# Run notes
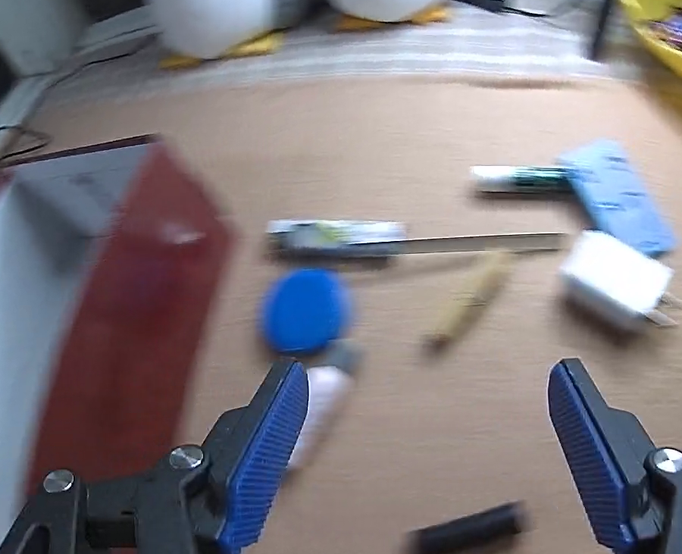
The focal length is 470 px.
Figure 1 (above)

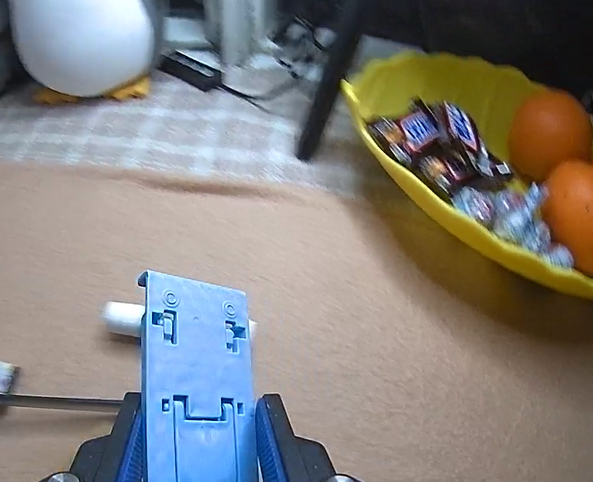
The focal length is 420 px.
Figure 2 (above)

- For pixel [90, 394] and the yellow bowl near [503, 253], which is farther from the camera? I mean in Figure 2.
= yellow bowl near [503, 253]
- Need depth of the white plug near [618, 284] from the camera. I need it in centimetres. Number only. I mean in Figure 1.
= 20.2
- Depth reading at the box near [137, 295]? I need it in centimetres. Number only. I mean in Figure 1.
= 22.7
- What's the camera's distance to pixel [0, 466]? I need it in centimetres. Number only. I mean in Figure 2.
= 14.2
